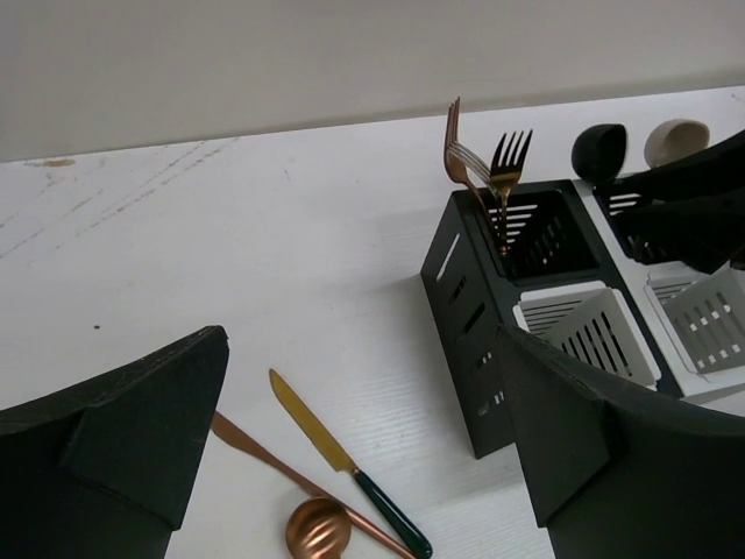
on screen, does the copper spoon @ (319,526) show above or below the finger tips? The copper spoon @ (319,526) appears below the finger tips in the picture.
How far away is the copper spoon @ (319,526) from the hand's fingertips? It's 24.1 cm.
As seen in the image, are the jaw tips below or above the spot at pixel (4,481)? The jaw tips appear above the spot at pixel (4,481) in the image.
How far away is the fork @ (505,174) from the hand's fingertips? It's 22.5 cm.
